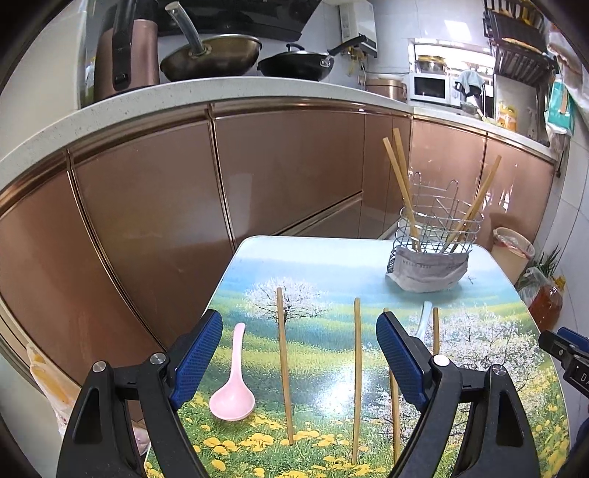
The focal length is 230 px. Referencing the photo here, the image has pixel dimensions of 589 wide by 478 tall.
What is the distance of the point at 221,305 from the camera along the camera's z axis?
1.101ft

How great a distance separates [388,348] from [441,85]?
1.865 meters

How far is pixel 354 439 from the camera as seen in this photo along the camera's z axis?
0.167 meters

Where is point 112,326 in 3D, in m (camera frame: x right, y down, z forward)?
(-0.363, 0.147, 0.310)

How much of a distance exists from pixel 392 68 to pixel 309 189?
1602 mm

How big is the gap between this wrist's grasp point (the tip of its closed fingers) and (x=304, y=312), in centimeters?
20.0

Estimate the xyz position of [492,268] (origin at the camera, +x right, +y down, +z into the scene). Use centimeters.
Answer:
(42.7, 4.1, 36.4)

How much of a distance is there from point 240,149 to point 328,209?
37.8cm

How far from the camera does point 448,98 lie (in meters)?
1.078

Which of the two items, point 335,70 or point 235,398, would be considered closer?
point 235,398

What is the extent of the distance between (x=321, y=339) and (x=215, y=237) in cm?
29.6

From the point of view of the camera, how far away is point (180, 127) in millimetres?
301

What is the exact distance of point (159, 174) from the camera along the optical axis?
0.310m

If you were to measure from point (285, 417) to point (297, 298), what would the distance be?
7.24 inches

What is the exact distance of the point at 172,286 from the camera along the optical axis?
40.2 centimetres

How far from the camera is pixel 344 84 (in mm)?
1293

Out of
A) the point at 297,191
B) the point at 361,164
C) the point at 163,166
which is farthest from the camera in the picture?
the point at 361,164

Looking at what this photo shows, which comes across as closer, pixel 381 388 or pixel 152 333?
pixel 381 388

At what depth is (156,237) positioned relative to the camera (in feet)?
1.131

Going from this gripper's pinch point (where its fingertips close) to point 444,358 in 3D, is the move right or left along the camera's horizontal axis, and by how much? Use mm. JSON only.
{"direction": "right", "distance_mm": 58}

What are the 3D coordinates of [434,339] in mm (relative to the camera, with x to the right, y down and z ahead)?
(188, 125, 258)

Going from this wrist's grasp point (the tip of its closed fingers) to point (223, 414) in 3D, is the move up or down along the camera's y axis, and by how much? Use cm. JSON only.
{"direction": "down", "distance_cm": 13.0}

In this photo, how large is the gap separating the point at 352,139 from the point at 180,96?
0.551m

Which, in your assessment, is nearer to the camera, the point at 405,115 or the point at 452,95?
the point at 405,115

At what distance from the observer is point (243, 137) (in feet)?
1.309

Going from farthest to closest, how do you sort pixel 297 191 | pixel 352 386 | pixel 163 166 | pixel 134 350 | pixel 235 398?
pixel 297 191 → pixel 134 350 → pixel 163 166 → pixel 352 386 → pixel 235 398

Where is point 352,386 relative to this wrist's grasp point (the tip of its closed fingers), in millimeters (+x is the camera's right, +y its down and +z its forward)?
(62, 122, 93)
